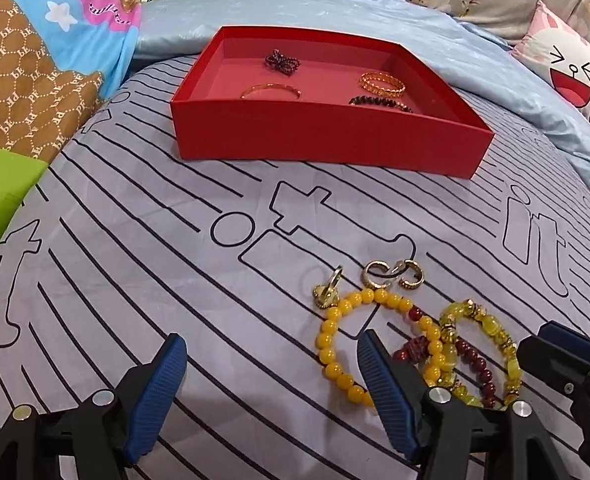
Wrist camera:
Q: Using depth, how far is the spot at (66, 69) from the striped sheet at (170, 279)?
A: 346 mm
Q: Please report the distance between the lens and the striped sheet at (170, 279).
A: 150 mm
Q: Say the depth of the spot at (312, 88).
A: 306 mm
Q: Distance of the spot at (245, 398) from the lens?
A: 120 mm
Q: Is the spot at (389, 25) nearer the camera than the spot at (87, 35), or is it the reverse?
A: the spot at (87, 35)
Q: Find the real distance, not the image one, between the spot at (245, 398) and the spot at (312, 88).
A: 301 mm
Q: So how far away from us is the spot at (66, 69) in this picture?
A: 263 mm
